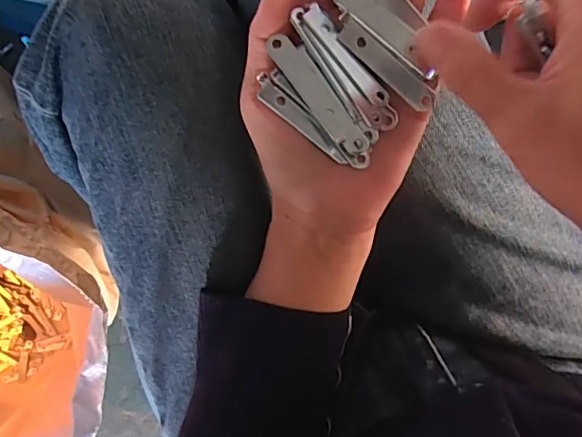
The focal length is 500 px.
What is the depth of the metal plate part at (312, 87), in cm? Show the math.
Edge pixels: (273, 35), (363, 153)
Real size ~ 6.3 cm
Size in pixels = sqrt((363 - 273)**2 + (153 - 35)**2) = 148 px
Distance = focal length * real size / size in pixels = 500 * 6.3 / 148 = 21.3 cm
